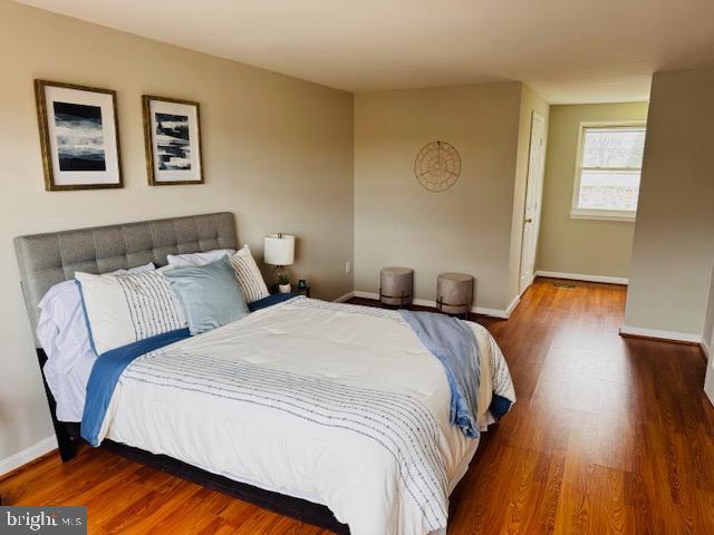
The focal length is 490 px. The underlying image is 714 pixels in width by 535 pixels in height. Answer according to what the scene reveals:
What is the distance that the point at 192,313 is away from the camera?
9.05 feet

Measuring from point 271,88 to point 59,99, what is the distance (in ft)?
6.11

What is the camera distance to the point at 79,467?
2.59 m

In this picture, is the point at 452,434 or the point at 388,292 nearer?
the point at 452,434

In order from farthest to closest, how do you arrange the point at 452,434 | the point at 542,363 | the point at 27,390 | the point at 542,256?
the point at 542,256 → the point at 542,363 → the point at 27,390 → the point at 452,434

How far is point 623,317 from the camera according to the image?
5184 mm

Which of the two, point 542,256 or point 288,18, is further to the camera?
point 542,256

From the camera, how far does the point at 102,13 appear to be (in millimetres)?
2590

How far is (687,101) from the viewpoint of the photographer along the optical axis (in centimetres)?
407

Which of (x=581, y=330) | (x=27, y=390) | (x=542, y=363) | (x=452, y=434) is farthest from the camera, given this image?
(x=581, y=330)

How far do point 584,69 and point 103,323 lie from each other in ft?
13.0

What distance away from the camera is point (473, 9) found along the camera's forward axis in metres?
2.49

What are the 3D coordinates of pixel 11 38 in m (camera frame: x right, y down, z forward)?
(-1.70, -1.13, 2.38)

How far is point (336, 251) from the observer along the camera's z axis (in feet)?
17.7

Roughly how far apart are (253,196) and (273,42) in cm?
128

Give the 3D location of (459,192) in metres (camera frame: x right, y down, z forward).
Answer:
(1.07, -0.79, 5.08)

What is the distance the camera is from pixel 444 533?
1898 millimetres

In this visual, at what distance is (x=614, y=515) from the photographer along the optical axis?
2217 millimetres

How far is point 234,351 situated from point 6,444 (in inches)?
51.1

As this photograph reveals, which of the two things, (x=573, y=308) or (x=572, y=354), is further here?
(x=573, y=308)

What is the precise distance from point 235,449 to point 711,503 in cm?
224

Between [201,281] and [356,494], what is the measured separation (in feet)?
5.28

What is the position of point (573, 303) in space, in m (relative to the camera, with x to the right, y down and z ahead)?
(2.53, 0.42, 5.66)
